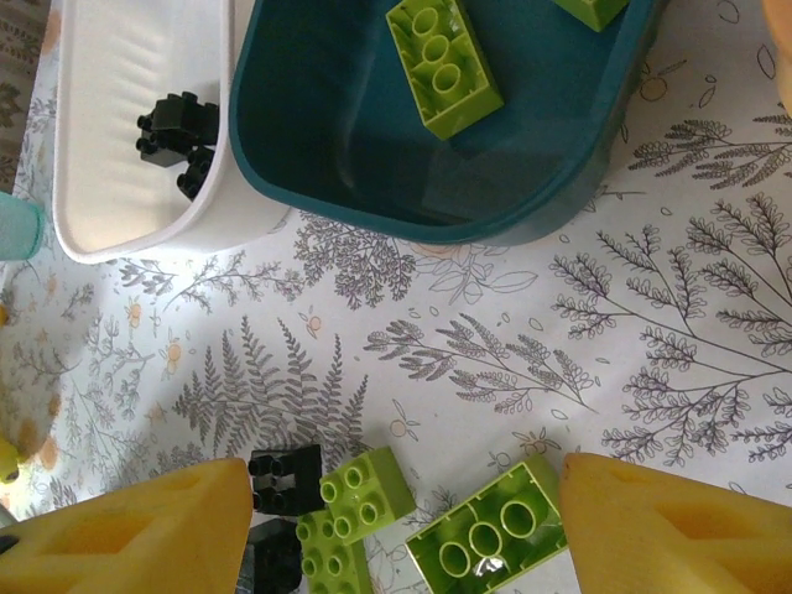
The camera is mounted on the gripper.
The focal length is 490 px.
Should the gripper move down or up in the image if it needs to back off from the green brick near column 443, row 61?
down
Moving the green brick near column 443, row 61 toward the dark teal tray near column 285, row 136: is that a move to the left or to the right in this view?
left
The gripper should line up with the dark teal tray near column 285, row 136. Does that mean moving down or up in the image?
up
